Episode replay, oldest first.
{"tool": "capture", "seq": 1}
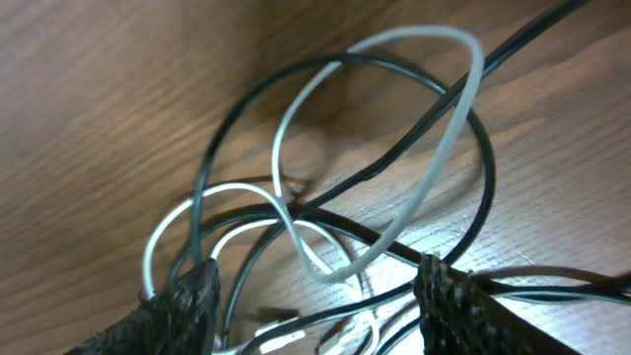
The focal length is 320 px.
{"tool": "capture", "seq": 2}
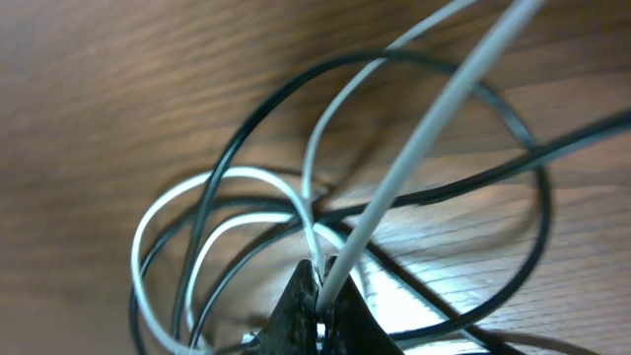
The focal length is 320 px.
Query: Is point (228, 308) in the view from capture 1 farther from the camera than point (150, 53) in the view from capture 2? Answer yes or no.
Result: Yes.
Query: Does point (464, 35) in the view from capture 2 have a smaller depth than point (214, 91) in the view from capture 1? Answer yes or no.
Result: Yes.
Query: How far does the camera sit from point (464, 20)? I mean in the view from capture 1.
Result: About 5.8 inches.
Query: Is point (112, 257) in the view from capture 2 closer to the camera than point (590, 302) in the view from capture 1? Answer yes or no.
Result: No.
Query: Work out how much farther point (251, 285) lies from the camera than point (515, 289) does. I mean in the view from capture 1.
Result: About 1.1 inches.
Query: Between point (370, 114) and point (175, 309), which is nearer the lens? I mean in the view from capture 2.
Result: Point (370, 114).
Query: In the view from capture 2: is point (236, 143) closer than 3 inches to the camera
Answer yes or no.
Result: No.
